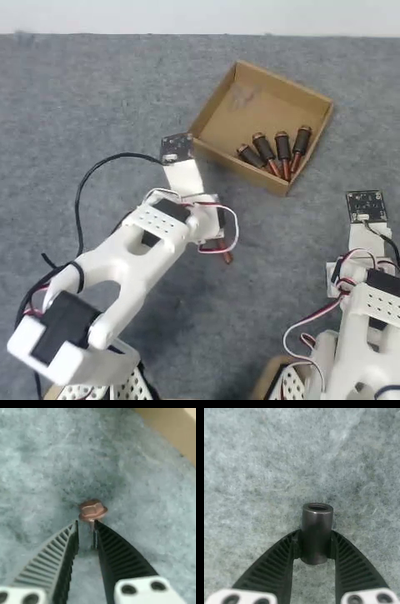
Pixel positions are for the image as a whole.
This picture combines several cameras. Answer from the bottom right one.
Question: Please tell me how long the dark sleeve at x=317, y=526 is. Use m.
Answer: 0.042

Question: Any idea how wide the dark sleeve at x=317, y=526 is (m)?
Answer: 0.020

